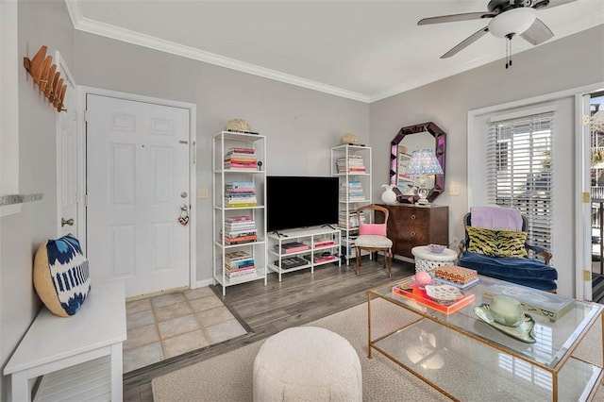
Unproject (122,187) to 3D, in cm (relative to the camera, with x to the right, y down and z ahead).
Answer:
(-180, -14, 271)

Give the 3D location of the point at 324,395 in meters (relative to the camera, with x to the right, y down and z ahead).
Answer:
(0.09, 0.78, 1.09)

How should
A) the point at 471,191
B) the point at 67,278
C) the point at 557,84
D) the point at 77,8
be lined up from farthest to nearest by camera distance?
the point at 471,191, the point at 557,84, the point at 77,8, the point at 67,278

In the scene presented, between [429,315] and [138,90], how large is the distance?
321cm

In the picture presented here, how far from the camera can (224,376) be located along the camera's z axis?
1659mm

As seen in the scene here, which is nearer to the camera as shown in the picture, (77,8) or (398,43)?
(77,8)

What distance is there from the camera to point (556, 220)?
280 cm

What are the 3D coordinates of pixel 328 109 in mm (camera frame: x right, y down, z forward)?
(410, -1389, 4133)

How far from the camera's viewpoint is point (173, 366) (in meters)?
1.76

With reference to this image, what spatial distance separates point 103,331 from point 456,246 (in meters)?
3.72

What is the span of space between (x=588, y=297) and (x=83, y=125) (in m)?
5.06

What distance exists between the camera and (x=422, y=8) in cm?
232

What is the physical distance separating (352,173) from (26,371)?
360cm

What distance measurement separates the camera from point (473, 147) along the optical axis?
133 inches

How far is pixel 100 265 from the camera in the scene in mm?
2639

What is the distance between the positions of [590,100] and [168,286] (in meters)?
4.64

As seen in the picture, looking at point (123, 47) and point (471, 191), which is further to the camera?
point (471, 191)

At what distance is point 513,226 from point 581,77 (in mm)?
1508

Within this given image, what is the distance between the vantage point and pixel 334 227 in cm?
397

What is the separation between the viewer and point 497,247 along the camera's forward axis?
9.02 ft

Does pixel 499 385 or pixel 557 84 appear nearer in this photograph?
pixel 499 385

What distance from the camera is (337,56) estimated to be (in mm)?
3152

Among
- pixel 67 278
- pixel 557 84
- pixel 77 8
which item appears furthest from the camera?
pixel 557 84
